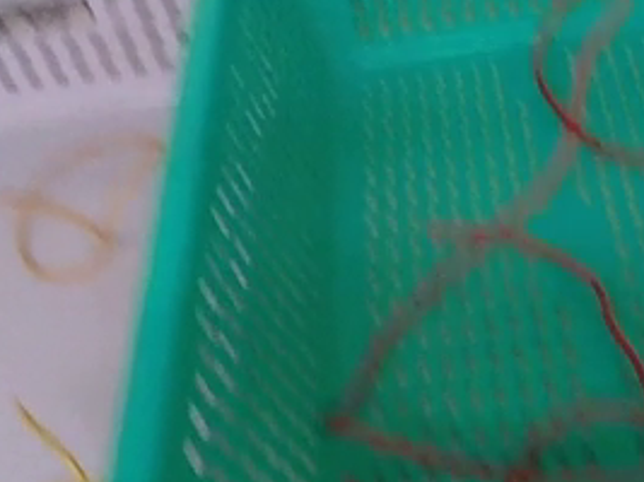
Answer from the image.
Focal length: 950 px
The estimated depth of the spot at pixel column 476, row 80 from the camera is 0.451 m.
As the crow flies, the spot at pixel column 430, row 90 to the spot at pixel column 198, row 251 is 0.204 m.
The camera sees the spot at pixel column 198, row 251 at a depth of 0.287 m.
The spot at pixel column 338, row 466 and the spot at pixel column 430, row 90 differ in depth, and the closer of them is the spot at pixel column 338, row 466.
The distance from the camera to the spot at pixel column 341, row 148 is 0.438 m.
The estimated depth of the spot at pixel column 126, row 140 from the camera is 0.484 m.
